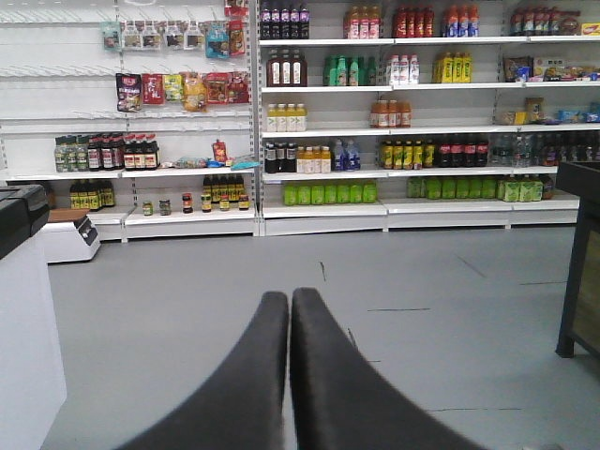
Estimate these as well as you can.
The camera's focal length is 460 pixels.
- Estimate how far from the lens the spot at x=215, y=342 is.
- 6 feet
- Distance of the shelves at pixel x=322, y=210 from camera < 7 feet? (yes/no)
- no
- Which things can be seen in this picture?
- White wall shelves, bottles, hanging snack packets, jars, a grey floor and parts of counters at the sides.
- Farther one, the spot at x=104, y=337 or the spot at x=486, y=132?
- the spot at x=486, y=132
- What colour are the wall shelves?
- White
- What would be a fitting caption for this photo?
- Shelves of bottled drinks and snacks line the wall of a shop with an empty floor.
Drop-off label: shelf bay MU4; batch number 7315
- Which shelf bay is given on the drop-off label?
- MU4
